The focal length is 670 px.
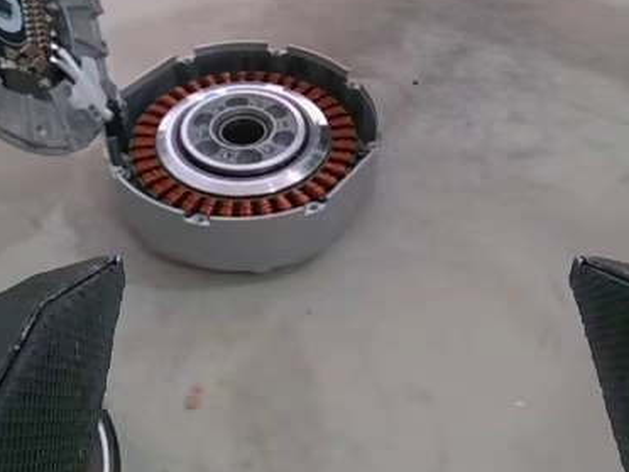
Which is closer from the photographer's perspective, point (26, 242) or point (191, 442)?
point (191, 442)

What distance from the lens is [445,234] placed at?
0.771ft

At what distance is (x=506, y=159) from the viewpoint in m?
0.26

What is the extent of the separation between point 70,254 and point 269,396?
0.09 metres

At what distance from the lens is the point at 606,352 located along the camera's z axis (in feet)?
0.31

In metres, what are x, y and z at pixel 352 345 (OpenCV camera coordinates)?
(0.012, 0.033, 0.204)

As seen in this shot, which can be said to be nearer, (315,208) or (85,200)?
(315,208)

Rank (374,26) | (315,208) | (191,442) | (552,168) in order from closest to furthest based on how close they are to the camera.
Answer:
(191,442), (315,208), (552,168), (374,26)

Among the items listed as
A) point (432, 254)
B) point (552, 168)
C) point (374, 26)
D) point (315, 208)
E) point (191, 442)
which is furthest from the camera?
point (374, 26)

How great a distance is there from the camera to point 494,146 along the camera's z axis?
268 millimetres

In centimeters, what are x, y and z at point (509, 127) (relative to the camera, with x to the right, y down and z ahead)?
(8.1, -4.5, 27.5)

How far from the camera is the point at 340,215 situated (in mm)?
218

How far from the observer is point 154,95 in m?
0.24

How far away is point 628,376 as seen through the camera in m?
0.09

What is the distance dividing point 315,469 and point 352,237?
0.274 feet

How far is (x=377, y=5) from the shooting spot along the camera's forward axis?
0.33m

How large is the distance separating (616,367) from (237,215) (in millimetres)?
136

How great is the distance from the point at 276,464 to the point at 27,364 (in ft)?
0.40

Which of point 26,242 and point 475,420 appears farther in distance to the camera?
point 26,242

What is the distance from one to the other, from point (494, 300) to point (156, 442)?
11.3cm

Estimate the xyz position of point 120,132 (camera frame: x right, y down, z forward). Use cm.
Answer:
(-6.6, -3.5, 22.4)

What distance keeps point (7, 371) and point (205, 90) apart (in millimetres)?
186

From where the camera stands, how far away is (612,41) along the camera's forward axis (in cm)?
32.3
